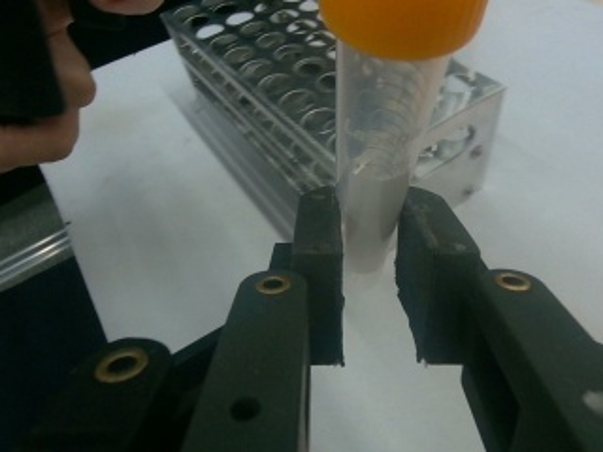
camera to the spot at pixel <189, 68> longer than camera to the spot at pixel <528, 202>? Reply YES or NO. YES.
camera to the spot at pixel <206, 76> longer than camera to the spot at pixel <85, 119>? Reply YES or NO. NO.
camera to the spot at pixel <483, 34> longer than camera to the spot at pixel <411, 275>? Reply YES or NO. YES.
